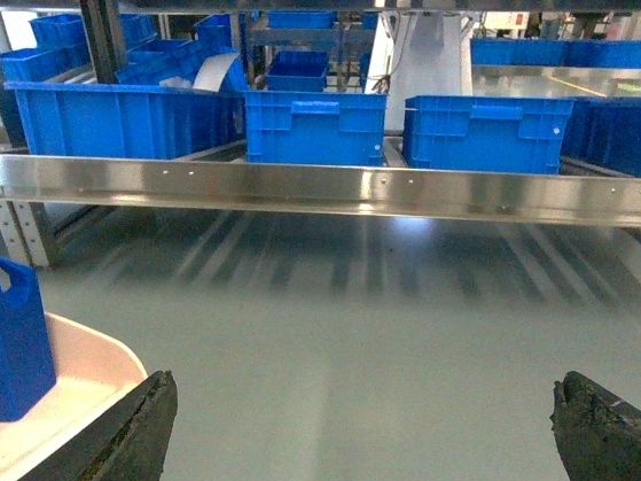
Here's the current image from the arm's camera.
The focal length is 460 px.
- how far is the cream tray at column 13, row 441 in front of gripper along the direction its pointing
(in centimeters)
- Around 7.8 centimeters to go.
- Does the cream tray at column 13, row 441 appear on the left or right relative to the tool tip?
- Left, I think.
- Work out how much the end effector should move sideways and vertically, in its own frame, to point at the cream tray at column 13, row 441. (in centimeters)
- Shift 15.9 centimeters left and 10.9 centimeters down.
